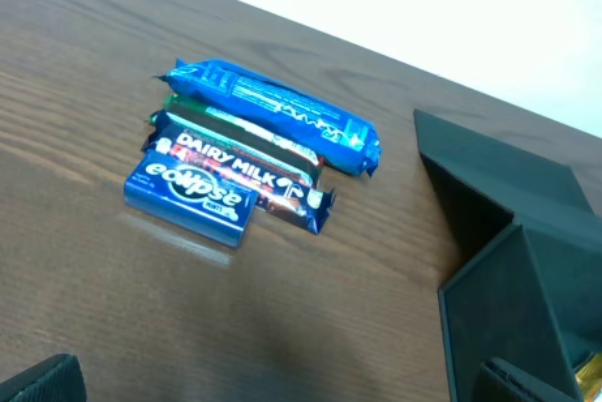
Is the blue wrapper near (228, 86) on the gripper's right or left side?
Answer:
From what I can see, left.
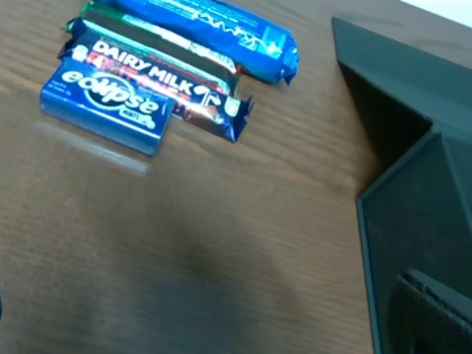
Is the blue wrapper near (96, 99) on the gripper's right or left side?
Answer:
From what I can see, left.
